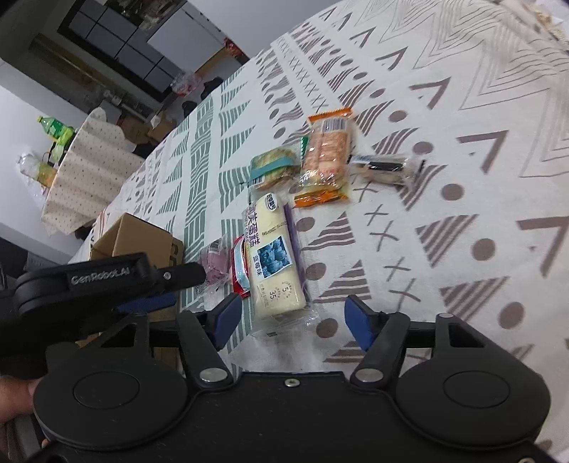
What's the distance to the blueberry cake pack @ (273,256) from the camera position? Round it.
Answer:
About 8 inches.
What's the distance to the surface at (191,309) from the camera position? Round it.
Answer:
About 11 inches.
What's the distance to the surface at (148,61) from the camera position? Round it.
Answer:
About 92 inches.
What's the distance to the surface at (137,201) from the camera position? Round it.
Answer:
About 23 inches.
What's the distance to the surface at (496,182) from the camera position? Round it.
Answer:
About 6 inches.
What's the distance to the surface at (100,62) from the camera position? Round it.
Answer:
About 81 inches.
